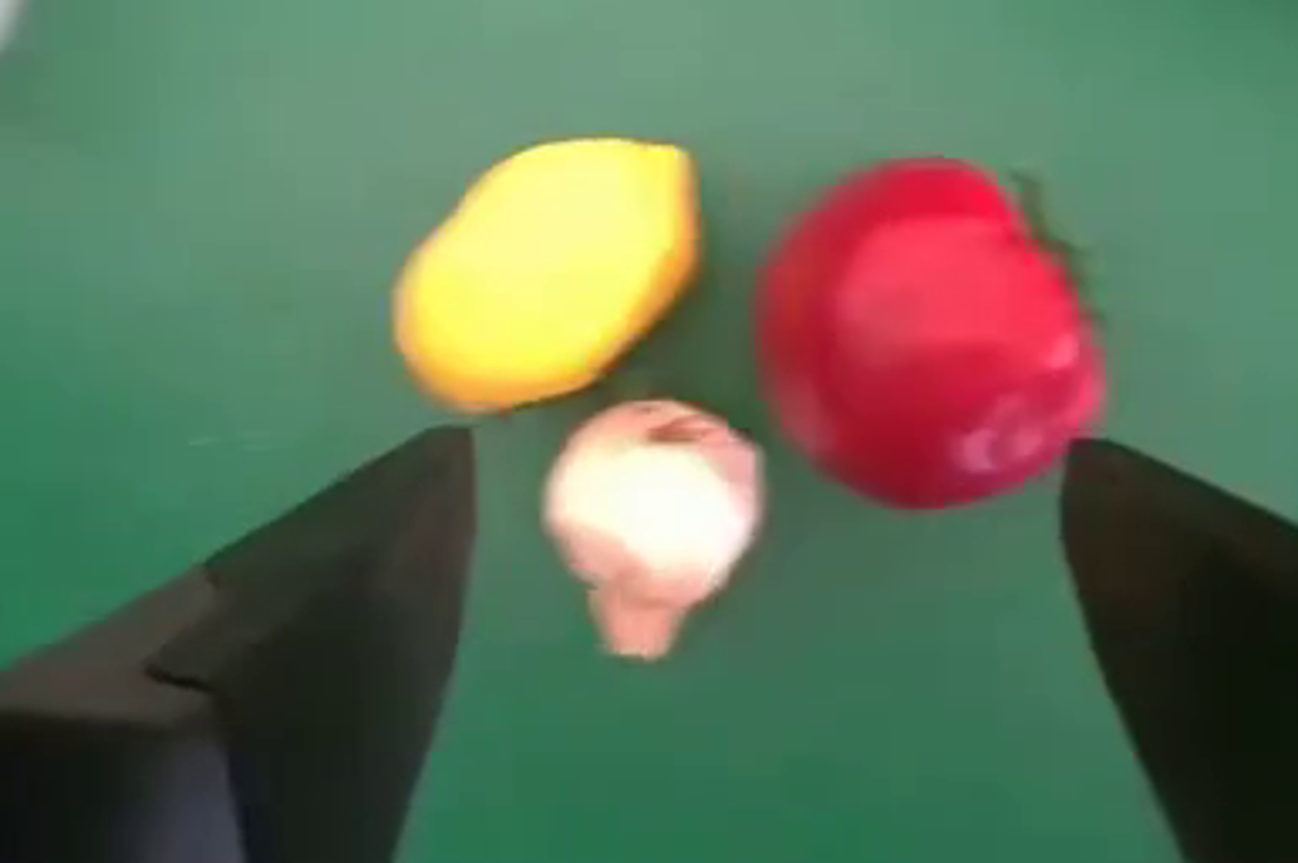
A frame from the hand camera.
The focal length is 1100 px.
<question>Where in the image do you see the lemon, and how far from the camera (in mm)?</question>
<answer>(547, 271), 213 mm</answer>
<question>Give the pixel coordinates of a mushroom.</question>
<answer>(649, 510)</answer>
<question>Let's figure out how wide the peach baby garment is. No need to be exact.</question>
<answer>not visible</answer>
